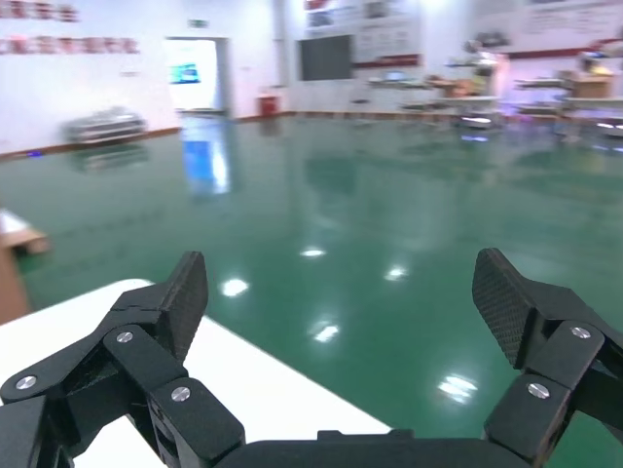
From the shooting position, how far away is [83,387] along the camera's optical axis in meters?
0.092

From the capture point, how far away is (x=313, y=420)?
1.878 ft

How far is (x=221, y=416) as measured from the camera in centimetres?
7.6

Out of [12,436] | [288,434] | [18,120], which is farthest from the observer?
[18,120]

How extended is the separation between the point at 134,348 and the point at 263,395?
56.7 centimetres

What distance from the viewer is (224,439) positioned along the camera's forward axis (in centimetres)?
7.2

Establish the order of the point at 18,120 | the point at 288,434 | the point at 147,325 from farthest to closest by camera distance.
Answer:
1. the point at 18,120
2. the point at 288,434
3. the point at 147,325

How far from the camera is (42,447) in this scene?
0.249 ft

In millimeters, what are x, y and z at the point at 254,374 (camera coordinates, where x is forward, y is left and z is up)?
(659, 89, -219)

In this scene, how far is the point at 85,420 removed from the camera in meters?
0.094

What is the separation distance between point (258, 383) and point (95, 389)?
584 millimetres

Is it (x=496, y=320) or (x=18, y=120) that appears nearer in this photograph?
(x=496, y=320)

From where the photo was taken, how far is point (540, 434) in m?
0.071

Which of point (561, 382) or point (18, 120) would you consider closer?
point (561, 382)

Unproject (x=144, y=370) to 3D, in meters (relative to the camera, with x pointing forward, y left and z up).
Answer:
(0.089, 0.035, -0.029)

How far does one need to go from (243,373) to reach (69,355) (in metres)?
0.601

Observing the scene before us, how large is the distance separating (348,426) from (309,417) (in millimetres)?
56

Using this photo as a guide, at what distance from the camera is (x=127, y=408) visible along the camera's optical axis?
10.2 cm

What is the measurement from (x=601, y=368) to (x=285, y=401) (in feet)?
1.841

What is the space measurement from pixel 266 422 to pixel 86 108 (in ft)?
22.301

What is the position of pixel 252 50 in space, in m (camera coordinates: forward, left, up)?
(7.552, 1.043, 3.251)

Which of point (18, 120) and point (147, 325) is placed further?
point (18, 120)

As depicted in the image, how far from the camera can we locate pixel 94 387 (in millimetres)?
94
